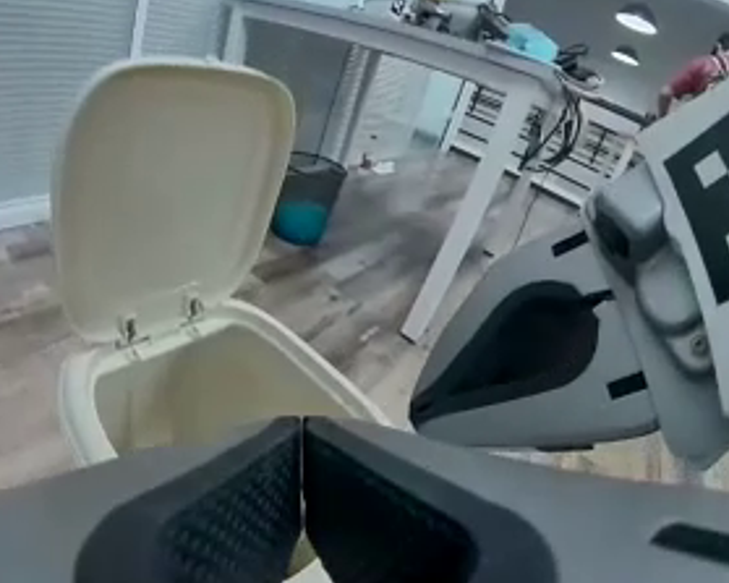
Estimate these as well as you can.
[INFO] the surface at column 427, row 218 observed depth: 1.918 m.
[INFO] the surface at column 471, row 351 distance from lens: 0.183 m.
[INFO] the lid at column 165, row 192 or the surface at column 421, row 257 in front: The lid at column 165, row 192.
[INFO] 3D dist the lid at column 165, row 192 to the surface at column 427, row 218: 1.751 m.
